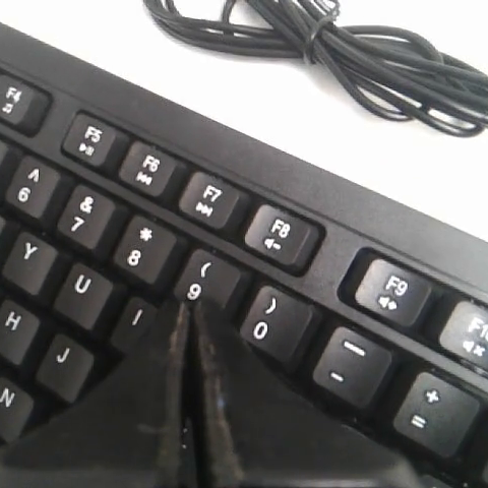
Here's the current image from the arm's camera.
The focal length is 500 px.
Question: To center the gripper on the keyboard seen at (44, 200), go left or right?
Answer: Pretty sure it's left.

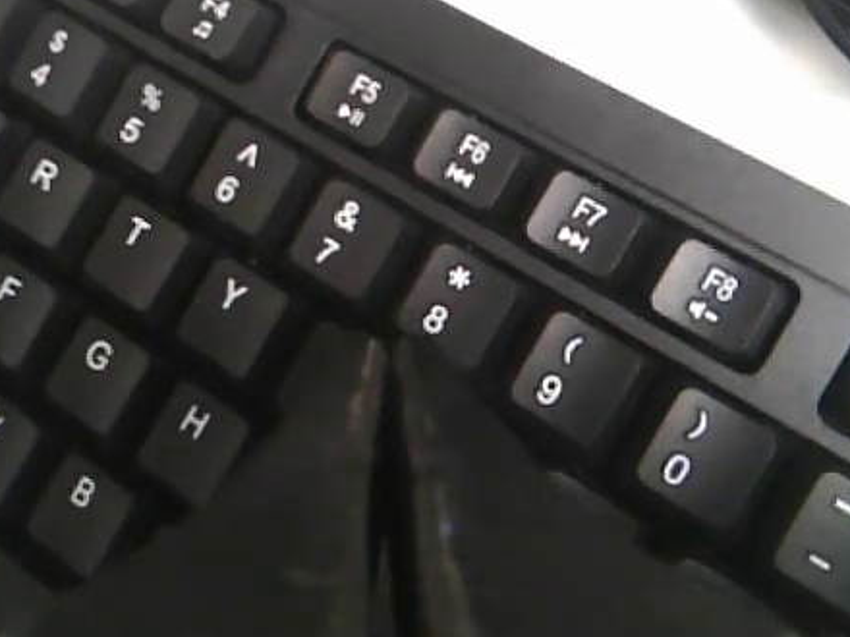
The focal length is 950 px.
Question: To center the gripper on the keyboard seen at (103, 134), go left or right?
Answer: Pretty sure it's left.

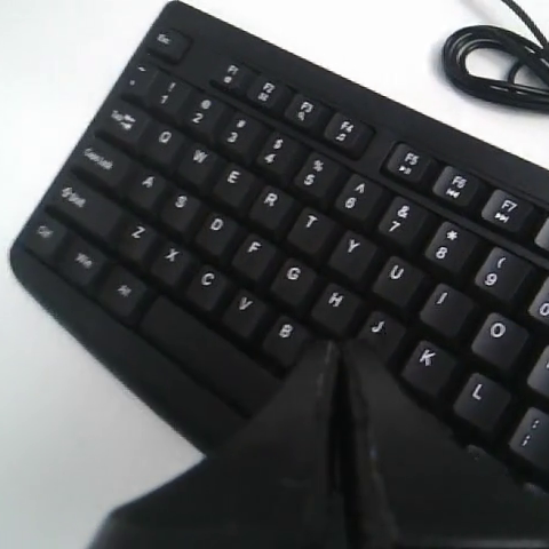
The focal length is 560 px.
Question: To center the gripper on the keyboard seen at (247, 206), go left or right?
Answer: Pretty sure it's left.

